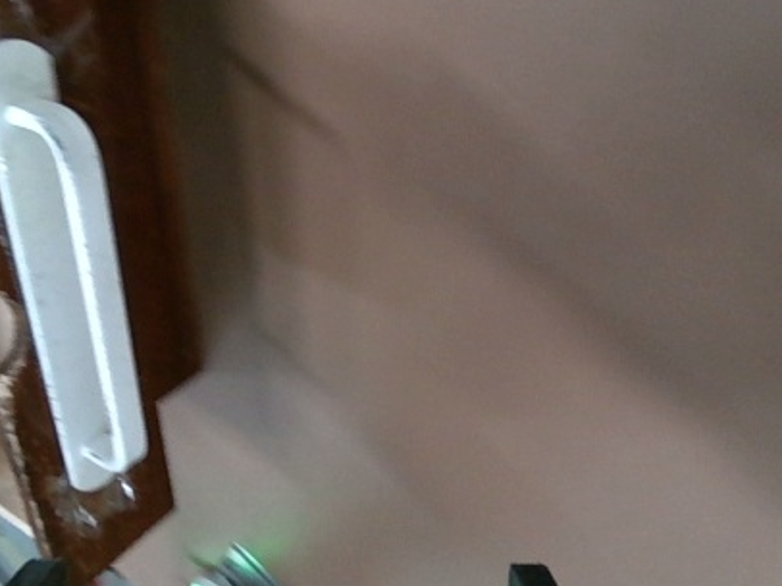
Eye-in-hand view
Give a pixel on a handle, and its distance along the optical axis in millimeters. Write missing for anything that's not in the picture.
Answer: x=64, y=280, 315 millimetres
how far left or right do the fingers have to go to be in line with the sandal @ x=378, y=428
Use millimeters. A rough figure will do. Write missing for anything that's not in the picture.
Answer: missing
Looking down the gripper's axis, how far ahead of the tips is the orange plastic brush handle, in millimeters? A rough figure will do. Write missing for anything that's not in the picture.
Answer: missing
